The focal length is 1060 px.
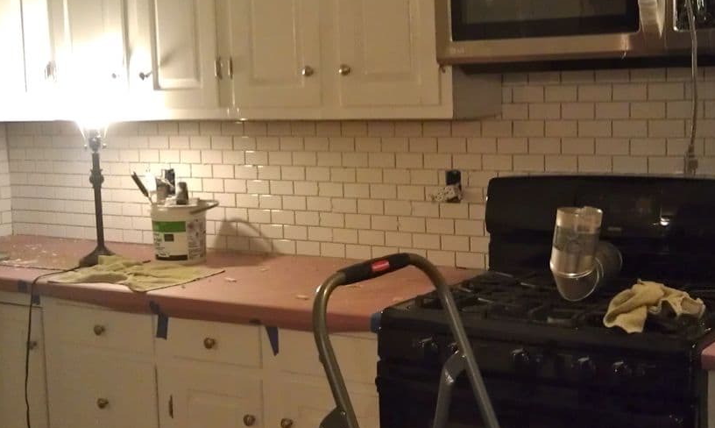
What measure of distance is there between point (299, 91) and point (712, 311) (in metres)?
1.42

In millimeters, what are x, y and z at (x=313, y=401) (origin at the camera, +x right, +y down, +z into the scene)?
(-120, 508, 2905)

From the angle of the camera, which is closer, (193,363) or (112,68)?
(193,363)

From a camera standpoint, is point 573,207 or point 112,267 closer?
point 573,207

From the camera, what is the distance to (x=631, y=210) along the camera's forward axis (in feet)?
9.62

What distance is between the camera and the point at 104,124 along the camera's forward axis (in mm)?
4051

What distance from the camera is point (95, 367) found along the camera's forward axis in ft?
11.1

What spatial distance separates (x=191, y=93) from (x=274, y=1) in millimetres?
455

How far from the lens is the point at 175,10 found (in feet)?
11.6

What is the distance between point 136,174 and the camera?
404cm

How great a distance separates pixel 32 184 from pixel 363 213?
5.41 feet

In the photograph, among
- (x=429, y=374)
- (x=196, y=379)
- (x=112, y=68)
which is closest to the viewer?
(x=429, y=374)

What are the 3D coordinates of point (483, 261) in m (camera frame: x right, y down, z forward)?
(0.39, 0.15, 3.31)

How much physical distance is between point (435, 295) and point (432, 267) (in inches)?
20.9

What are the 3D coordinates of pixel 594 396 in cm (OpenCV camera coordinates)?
(53, 41, 237)

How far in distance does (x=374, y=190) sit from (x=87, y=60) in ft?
3.78

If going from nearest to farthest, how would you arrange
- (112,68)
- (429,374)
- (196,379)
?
(429,374)
(196,379)
(112,68)

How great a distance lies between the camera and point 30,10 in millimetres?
3878

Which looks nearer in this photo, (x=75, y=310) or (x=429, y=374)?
(x=429, y=374)

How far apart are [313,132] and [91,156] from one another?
96cm

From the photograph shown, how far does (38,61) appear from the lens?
3908 mm

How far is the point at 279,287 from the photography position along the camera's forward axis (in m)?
3.18

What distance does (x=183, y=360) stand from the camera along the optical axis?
10.4 feet
